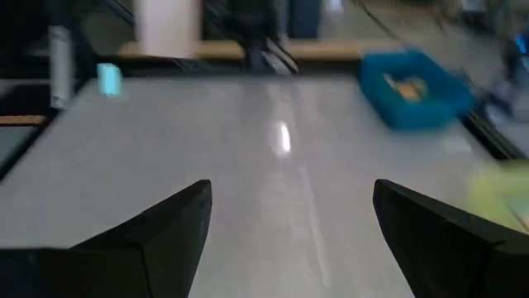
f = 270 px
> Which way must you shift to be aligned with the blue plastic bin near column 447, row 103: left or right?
Right, as far as I can tell.
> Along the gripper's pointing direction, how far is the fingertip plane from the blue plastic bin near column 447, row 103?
31.6 cm.
